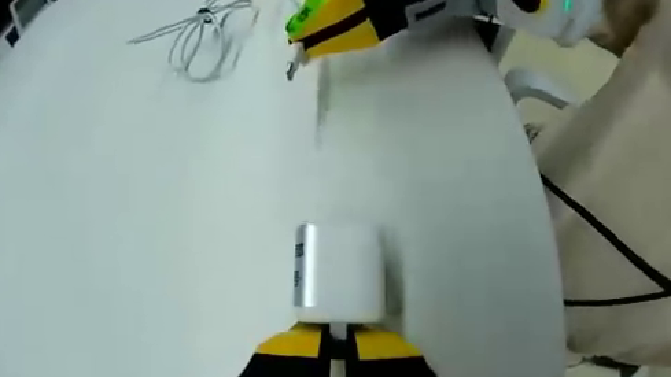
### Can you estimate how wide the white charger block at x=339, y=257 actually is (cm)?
3.1

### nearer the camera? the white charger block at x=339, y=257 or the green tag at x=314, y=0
white charger block

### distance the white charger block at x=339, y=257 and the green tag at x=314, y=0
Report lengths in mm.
131

